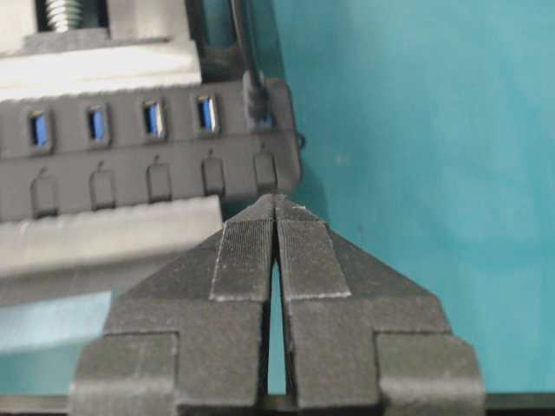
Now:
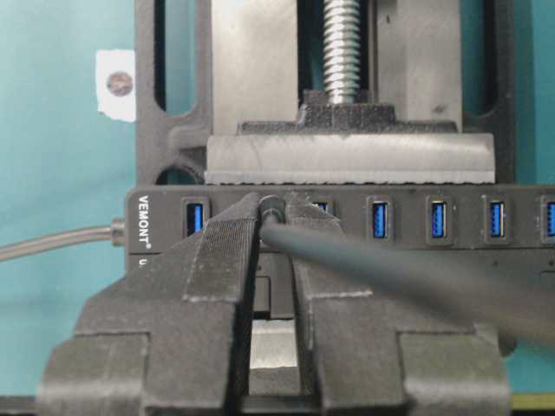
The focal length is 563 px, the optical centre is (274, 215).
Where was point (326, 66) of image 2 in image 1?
[47, 3]
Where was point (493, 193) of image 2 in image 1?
[200, 91]
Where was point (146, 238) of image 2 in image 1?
out of view
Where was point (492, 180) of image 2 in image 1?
[198, 81]
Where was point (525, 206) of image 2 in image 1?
[231, 100]
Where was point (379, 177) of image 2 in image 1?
[93, 87]
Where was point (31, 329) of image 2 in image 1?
out of view
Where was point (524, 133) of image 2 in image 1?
[273, 67]
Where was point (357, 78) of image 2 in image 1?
[79, 11]
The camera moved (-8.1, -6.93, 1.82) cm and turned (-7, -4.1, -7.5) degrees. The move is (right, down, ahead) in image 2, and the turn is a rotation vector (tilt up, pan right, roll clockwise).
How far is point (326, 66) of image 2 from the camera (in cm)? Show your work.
In image 1: (47, 3)
Lens distortion: small
With the camera's turn undone = (47, 3) rotated by (7, 4.1, 7.5) degrees = (116, -100)
Parallax in x = 116 - 326 = -210 px
Pixels from centre = 116 - 274 = -158 px
Depth = (focal length × move right - pixels from centre × move ahead) / parallax = (563 × (-8.1) - (-158) × 1.82) / (-210) = (-4560.3 - (-287.56)) / (-210) = -4272.74 / (-210) = 20.3 cm
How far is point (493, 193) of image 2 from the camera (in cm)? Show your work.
In image 1: (200, 91)
Lens distortion: small
With the camera's turn undone = (200, 91) rotated by (7, 4.1, 7.5) degrees = (261, 11)
Parallax in x = 261 - 493 = -232 px
Pixels from centre = 261 - 274 = -13 px
Depth = (focal length × move right - pixels from centre × move ahead) / parallax = (563 × (-8.1) - (-13) × 1.82) / (-232) = (-4560.3 - (-23.66)) / (-232) = -4536.64 / (-232) = 19.6 cm
